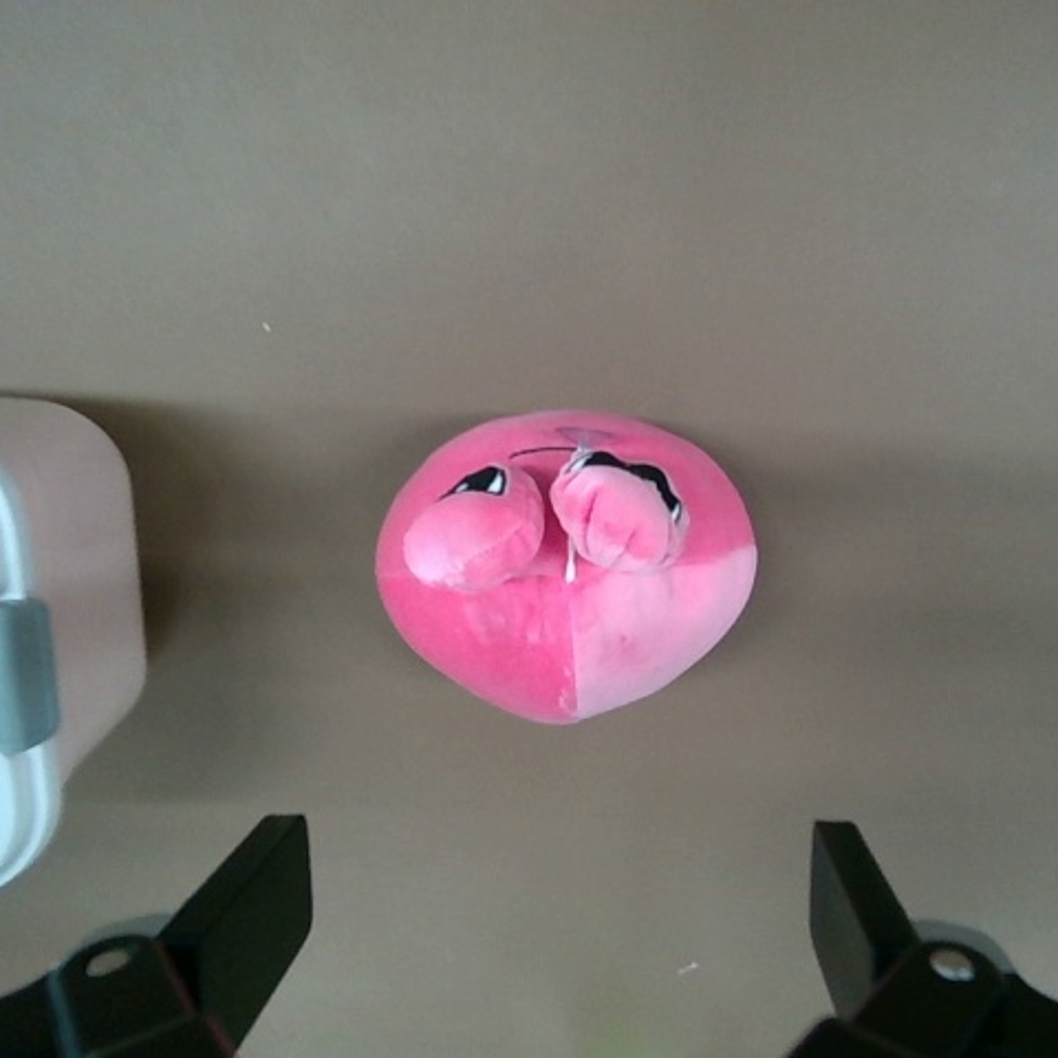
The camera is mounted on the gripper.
i wonder if the toy at pixel (565, 556) is wider than 9.4 cm
Yes.

What is the distance between the camera and the toy at pixel (565, 556)?
35.2 cm.

